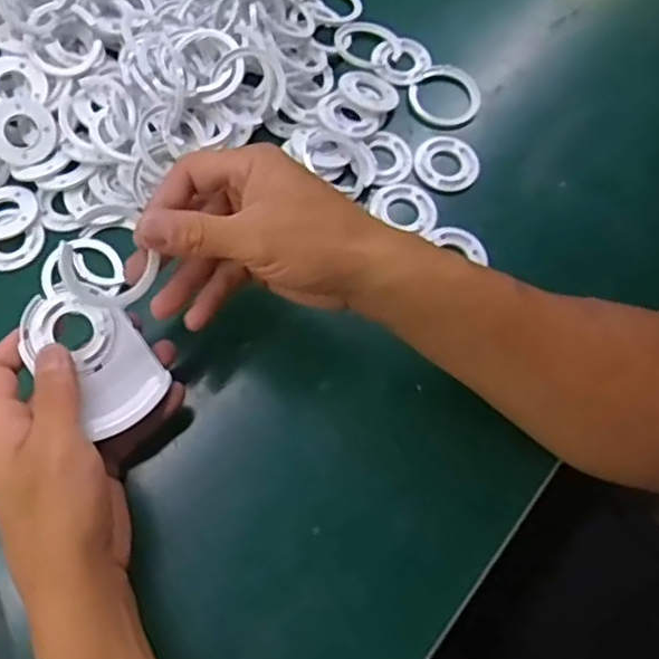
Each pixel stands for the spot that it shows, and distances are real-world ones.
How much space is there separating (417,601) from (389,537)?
0.034 meters

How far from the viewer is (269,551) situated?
379 mm

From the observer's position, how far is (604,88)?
0.601 meters

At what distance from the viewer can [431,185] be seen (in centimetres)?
46.1

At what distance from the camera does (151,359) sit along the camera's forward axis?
0.364 metres

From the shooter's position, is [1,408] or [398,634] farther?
[398,634]

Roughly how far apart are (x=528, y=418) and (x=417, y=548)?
95mm

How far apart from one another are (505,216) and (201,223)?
0.251 meters

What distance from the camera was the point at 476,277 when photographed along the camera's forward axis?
0.337m

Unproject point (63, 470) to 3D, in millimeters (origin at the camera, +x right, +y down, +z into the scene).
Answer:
(-123, 64, 303)

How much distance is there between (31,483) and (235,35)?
0.310 meters

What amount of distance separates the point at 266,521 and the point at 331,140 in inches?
9.87

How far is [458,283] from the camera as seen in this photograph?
33.6 cm

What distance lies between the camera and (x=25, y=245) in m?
0.415

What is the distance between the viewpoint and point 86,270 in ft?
1.350

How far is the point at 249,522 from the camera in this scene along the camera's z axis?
0.381 m

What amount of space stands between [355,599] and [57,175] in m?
0.314

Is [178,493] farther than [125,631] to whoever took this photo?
Yes

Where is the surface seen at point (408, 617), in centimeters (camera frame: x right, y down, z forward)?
(3.9, 14.9, 37.5)

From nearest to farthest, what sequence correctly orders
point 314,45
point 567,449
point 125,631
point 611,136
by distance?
1. point 125,631
2. point 567,449
3. point 314,45
4. point 611,136

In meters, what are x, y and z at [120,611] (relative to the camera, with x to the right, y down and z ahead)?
(-0.097, 0.128, 0.312)

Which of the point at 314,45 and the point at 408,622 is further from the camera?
the point at 314,45

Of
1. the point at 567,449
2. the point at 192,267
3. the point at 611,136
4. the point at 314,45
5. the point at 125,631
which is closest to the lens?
the point at 125,631
